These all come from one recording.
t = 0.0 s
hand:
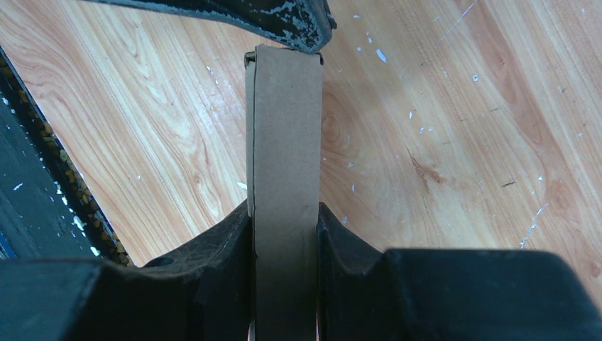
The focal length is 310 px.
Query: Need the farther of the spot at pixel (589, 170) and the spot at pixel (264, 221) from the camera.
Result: The spot at pixel (589, 170), I'd say.
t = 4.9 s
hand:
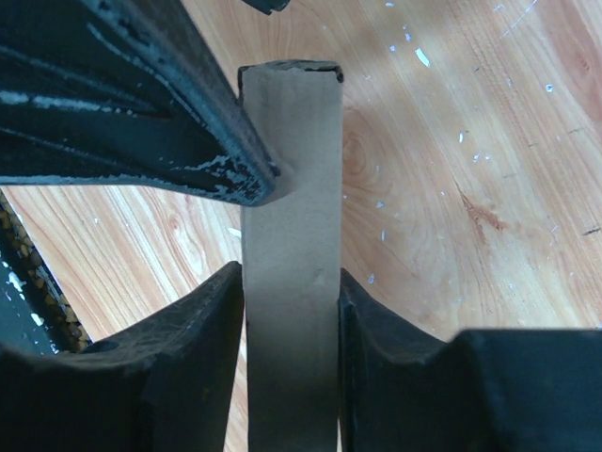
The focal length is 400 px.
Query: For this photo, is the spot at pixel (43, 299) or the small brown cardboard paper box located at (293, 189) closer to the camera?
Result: The small brown cardboard paper box located at (293, 189), by the look of it.
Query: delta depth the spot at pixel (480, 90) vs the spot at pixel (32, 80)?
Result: That's about 11.1 cm.
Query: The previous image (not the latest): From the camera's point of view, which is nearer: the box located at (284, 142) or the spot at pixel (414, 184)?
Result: The closer one is the box located at (284, 142).
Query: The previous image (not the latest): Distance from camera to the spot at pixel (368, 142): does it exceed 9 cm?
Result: yes
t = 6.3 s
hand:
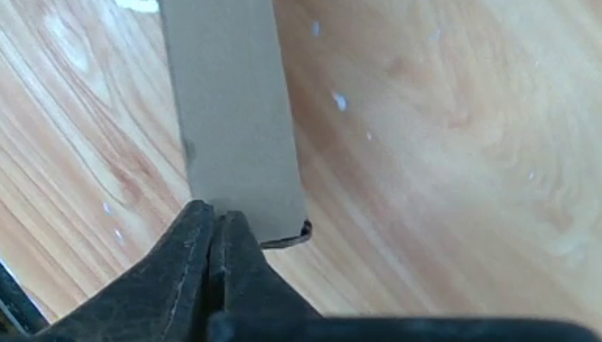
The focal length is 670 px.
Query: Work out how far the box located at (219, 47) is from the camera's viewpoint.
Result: The box located at (219, 47) sits about 14.9 cm away.
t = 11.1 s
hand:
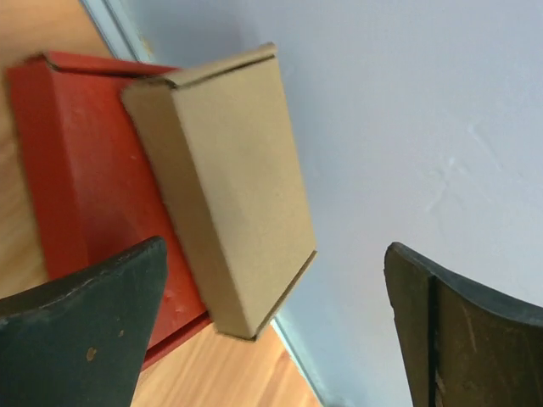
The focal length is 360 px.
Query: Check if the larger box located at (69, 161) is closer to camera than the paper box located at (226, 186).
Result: yes
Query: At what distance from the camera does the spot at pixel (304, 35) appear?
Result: I'd estimate 18.3 cm.
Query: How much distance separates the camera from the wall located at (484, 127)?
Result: Depth: 17.6 cm.
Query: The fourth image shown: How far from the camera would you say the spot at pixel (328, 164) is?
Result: Estimated at 23.1 cm.
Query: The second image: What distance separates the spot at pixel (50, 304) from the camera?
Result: That's 21.9 cm.
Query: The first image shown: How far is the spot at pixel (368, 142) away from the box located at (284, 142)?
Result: It's about 9.5 cm.
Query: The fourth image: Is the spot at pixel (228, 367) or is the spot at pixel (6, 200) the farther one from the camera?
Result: the spot at pixel (228, 367)
